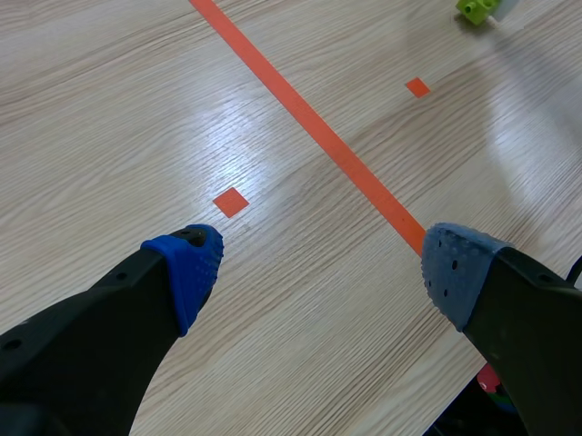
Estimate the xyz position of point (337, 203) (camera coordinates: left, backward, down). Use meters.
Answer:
(-0.034, -0.283, -0.017)

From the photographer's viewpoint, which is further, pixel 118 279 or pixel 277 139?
pixel 277 139

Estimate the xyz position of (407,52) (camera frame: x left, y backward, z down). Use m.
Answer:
(-0.112, -0.351, -0.172)

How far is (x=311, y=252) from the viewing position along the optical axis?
0.267m

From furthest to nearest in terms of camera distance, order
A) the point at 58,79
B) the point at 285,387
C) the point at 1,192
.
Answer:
the point at 58,79
the point at 1,192
the point at 285,387

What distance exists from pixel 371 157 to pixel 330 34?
0.458 ft

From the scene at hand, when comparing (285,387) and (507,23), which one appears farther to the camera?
(507,23)

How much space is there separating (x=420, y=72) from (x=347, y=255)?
0.204m

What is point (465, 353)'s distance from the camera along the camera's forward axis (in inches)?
10.00

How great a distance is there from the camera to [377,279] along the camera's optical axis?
0.871ft

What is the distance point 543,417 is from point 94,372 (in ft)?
0.325

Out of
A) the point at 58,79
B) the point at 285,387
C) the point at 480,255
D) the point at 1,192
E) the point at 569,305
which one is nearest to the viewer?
the point at 569,305

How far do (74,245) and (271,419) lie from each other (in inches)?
7.01

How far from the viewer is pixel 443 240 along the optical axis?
116mm

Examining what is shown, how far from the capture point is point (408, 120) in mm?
322

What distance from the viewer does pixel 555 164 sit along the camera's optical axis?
324 millimetres

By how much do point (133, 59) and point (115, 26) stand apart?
0.042 m

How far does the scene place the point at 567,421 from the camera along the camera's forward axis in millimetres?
74

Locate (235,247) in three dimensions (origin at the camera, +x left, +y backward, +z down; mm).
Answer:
(43, -261, 16)

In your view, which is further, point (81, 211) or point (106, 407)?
point (81, 211)

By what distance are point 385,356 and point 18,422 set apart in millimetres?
228

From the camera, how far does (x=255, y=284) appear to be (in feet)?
0.830

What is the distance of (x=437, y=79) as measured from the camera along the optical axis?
34.4cm
